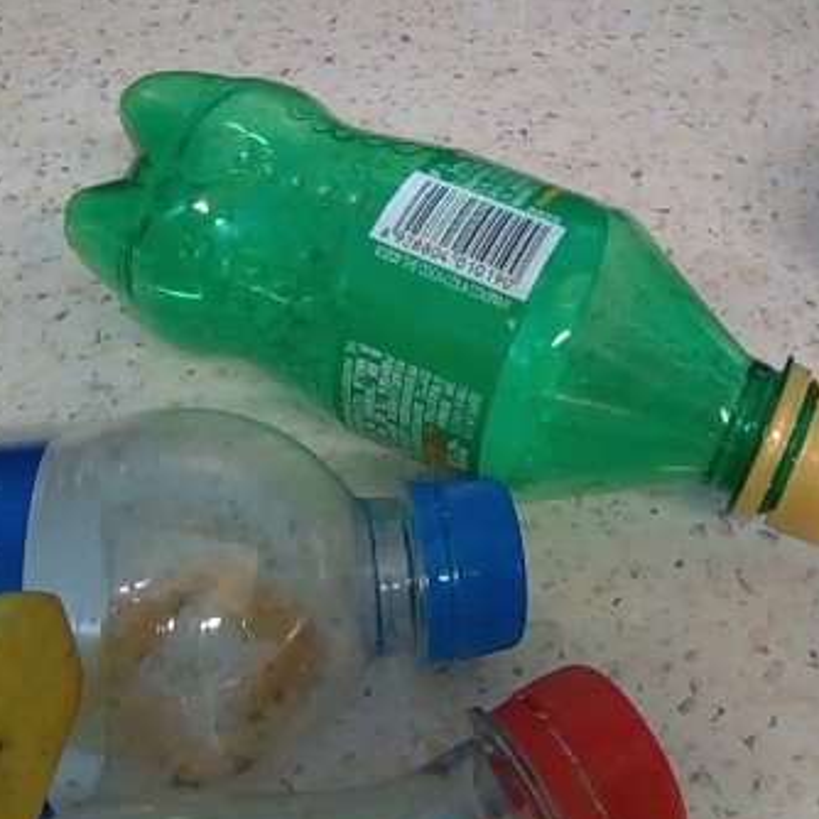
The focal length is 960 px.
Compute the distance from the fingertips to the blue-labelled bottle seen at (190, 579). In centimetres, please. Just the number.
6.2

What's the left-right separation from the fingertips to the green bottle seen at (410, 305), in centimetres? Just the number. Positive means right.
-2.4

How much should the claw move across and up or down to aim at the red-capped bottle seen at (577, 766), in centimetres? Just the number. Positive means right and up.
(+0.4, -4.0)

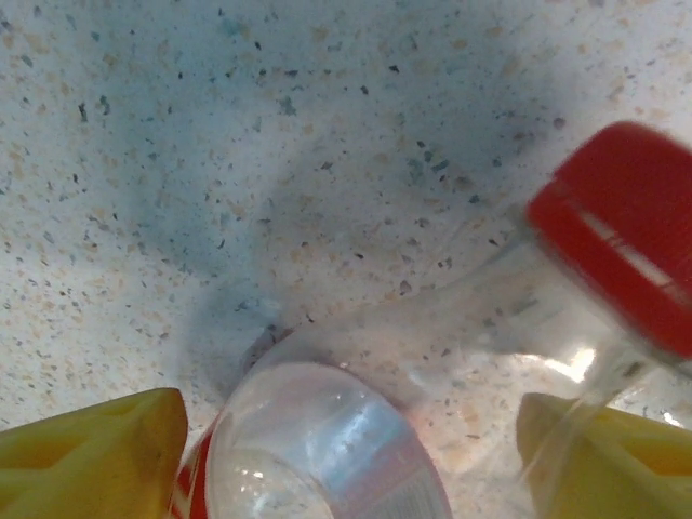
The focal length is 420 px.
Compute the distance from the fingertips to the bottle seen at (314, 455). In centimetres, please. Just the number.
2.3

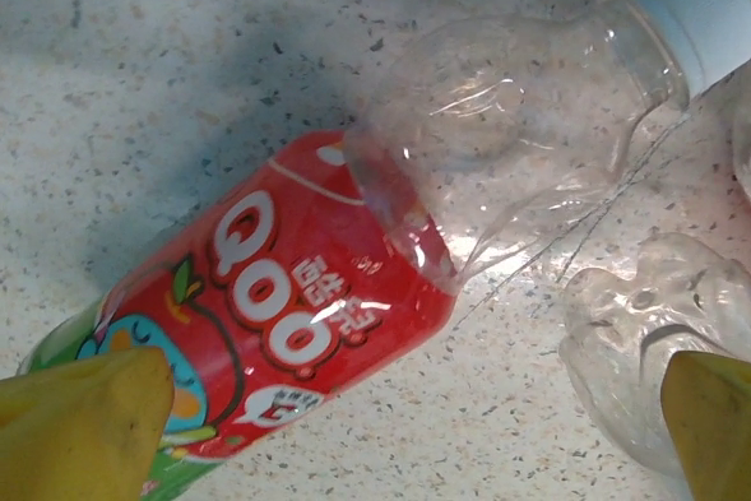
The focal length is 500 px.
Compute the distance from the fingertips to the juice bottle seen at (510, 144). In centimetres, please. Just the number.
8.0

